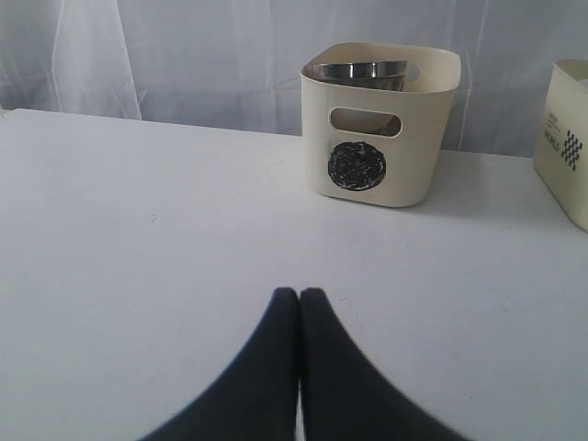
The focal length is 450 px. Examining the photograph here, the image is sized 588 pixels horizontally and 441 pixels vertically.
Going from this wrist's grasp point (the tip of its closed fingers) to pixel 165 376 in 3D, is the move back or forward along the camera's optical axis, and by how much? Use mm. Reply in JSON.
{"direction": "forward", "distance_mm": 197}

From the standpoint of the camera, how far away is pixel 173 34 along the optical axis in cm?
76.9

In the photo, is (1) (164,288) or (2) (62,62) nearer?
(1) (164,288)

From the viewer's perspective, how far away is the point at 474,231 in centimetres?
49.8

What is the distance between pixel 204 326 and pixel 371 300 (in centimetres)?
14.2

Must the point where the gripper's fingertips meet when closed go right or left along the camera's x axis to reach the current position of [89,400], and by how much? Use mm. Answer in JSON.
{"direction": "left", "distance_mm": 135}

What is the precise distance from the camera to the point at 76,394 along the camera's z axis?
0.304 meters

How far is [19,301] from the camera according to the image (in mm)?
382

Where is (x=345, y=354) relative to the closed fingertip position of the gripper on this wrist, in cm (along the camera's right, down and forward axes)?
(0.8, -0.3, -3.5)

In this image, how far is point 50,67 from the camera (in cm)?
85.1

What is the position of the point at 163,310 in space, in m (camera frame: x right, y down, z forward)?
(-0.106, 0.091, 0.375)

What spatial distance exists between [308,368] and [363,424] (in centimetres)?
2.3

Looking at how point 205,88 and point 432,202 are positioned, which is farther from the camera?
point 205,88

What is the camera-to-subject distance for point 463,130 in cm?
73.8

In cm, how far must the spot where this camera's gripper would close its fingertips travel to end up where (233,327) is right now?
25.3

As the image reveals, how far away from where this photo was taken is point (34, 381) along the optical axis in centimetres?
31.2

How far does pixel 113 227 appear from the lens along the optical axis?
1.596ft

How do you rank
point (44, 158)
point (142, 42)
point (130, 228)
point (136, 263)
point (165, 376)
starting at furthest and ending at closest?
point (142, 42)
point (44, 158)
point (130, 228)
point (136, 263)
point (165, 376)

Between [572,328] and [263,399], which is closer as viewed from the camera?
[263,399]

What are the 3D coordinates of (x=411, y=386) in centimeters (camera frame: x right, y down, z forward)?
(8.2, 12.8, 31.4)

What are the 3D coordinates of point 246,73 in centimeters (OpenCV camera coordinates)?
(-7.8, -21.6, 77.3)

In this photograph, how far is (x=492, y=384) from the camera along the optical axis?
31.8 centimetres

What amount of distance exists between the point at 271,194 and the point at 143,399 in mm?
305

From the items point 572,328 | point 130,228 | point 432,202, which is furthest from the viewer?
point 432,202

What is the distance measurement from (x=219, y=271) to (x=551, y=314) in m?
0.291

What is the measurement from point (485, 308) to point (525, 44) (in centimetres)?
45.2

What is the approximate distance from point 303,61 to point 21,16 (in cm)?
51.8
